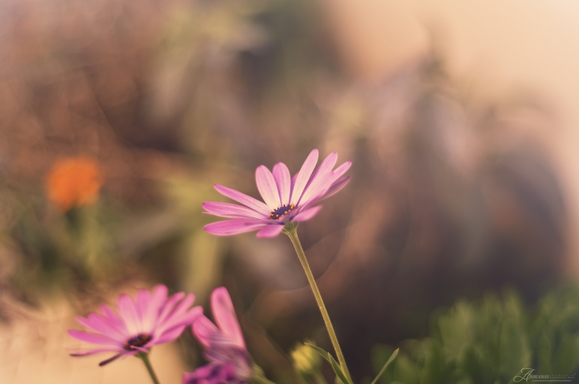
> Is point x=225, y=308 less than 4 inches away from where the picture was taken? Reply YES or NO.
NO
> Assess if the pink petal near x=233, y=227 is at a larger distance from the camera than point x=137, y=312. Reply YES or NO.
NO
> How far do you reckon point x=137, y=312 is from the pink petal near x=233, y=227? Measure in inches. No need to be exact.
I get 3 inches.
